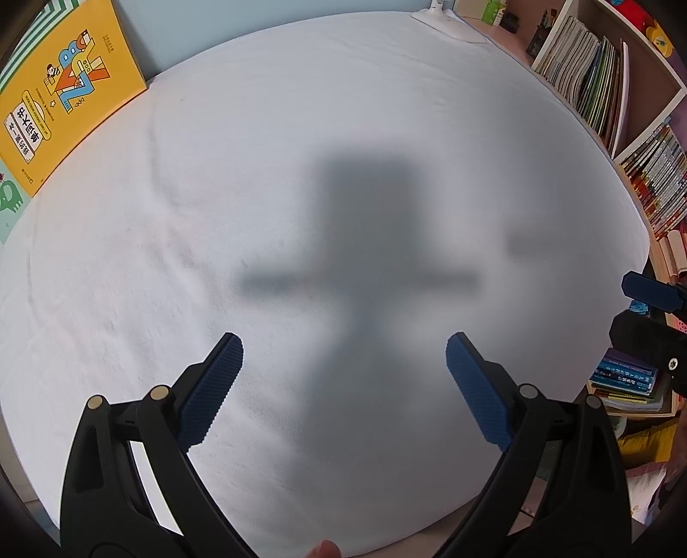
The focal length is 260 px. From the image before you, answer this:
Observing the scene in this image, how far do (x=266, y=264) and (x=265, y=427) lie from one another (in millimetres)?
116

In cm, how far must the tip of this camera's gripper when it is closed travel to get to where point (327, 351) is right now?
4.5

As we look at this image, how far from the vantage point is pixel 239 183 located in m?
0.20

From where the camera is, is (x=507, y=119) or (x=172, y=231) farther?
(x=507, y=119)

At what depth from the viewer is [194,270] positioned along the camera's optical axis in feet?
0.59

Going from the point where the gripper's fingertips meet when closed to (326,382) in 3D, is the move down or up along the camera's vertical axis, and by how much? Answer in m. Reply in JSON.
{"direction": "down", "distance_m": 0.041}

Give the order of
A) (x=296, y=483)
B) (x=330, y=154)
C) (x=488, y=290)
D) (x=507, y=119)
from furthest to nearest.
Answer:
(x=507, y=119) > (x=330, y=154) > (x=488, y=290) > (x=296, y=483)

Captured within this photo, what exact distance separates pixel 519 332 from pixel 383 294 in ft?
0.40

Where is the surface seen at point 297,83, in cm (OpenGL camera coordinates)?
(-5.4, 20.9, -24.4)

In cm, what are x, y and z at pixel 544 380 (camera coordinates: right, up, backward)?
(17.2, -9.7, -16.5)

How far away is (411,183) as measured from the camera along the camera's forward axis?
208 mm

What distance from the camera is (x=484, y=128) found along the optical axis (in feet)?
0.78

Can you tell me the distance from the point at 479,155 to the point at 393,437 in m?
0.26

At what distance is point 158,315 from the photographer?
168 mm

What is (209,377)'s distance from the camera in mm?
76

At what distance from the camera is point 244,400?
15.6 cm

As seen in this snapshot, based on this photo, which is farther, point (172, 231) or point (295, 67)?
point (295, 67)

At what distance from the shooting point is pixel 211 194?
20.0 cm

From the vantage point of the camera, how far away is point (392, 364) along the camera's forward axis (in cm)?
16.8

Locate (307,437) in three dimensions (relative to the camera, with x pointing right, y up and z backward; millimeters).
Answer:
(-25, -115, -151)

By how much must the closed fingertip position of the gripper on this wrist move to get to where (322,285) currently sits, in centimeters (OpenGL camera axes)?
(-1.5, 2.3, -5.1)

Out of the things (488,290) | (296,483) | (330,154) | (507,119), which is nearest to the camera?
(296,483)

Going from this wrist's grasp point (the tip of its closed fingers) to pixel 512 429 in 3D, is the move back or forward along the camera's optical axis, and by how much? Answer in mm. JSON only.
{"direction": "back", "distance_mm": 77}

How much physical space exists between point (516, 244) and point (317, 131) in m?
0.21

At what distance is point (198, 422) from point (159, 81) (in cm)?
46.3

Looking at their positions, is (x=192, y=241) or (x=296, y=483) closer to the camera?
(x=296, y=483)

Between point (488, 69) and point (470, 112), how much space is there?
168 millimetres
